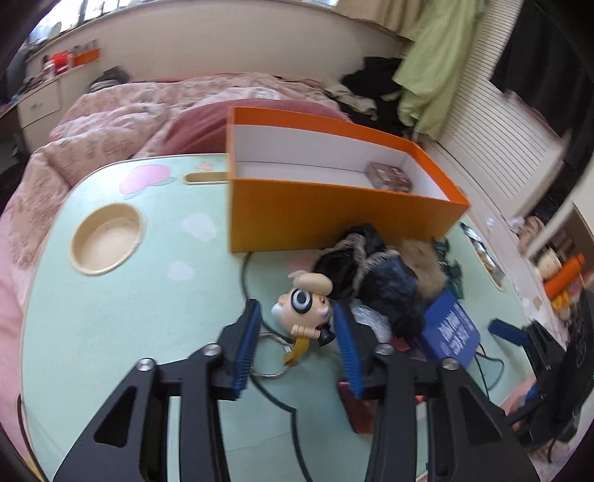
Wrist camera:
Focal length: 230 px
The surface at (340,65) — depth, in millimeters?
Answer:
I'd estimate 959 millimeters.
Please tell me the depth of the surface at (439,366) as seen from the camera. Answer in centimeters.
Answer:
6.2 centimeters from the camera.
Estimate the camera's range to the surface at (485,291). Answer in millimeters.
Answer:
Close to 201 millimeters.
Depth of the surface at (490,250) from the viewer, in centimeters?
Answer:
That's 25.8 centimeters.
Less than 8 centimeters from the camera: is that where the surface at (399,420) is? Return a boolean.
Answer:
true
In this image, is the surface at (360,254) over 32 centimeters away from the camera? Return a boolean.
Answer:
false
